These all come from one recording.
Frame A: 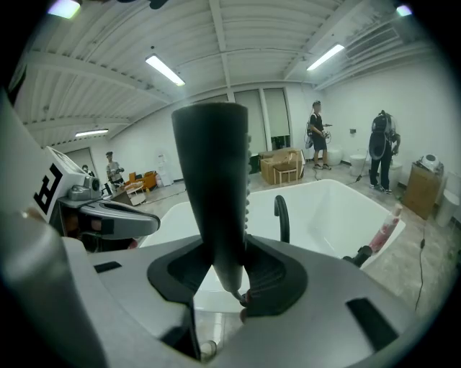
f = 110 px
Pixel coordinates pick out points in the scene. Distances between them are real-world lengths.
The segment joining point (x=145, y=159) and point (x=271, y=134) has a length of four hundred seventy-six centimetres.
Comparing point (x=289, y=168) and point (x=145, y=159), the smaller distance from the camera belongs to point (x=289, y=168).
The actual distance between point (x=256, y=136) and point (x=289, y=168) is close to two hundred one centimetres.
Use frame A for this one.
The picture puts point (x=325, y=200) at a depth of seventy-eight centimetres.
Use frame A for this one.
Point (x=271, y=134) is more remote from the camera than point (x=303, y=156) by one hundred twenty-nine centimetres.
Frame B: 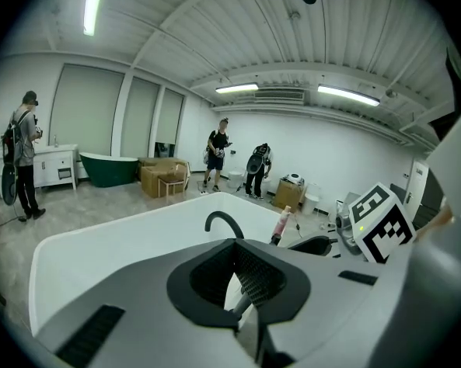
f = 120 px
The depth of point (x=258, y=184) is two hundred eighty-six centimetres.
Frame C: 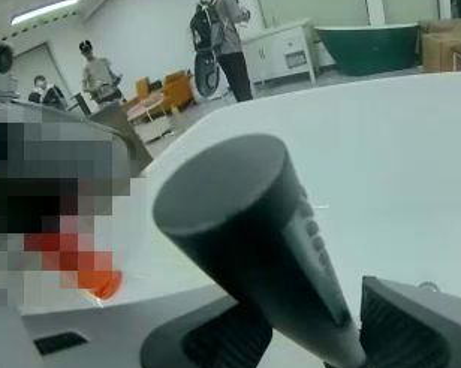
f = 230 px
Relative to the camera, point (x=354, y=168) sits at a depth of seventy centimetres.
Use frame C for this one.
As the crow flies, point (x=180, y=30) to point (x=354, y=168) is four hundred twenty-one centimetres.
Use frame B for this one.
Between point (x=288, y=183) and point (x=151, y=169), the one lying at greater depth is point (x=288, y=183).
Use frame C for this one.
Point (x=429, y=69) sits one hundred thirty-nine centimetres from the camera.
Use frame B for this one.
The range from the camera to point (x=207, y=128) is four hundred fourteen centimetres.
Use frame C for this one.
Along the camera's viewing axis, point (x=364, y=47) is one hundred ninety-eight centimetres out.
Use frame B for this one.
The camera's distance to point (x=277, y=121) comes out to three hundred eleven centimetres.
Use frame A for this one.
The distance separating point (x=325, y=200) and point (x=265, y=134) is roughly three hundred five centimetres.
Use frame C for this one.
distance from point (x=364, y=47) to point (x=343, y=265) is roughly two hundred fifty-one centimetres
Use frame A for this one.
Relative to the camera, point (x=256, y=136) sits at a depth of three hundred thirty-five centimetres.
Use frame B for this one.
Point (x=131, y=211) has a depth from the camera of one hundred forty-three centimetres.
